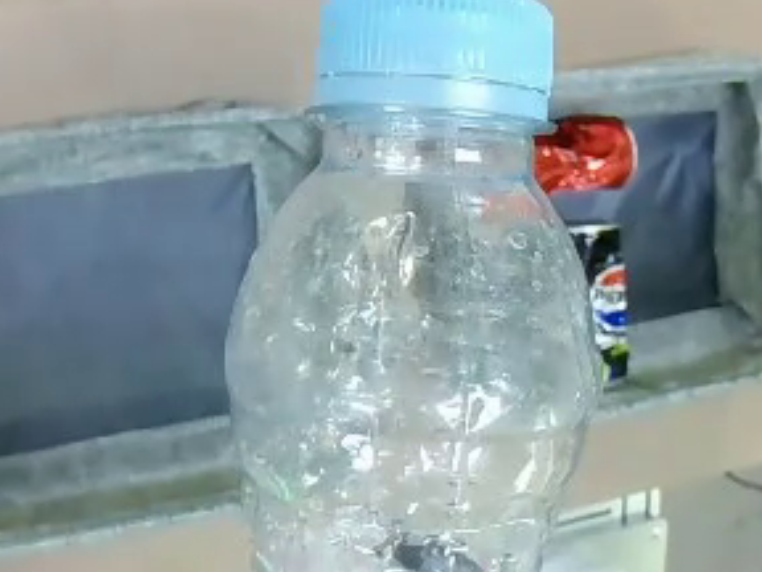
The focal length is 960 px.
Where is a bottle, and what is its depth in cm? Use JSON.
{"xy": [411, 353], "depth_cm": 10.5}
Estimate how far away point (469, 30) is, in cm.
10.5
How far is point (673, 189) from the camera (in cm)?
67.8
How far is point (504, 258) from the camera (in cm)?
10.8
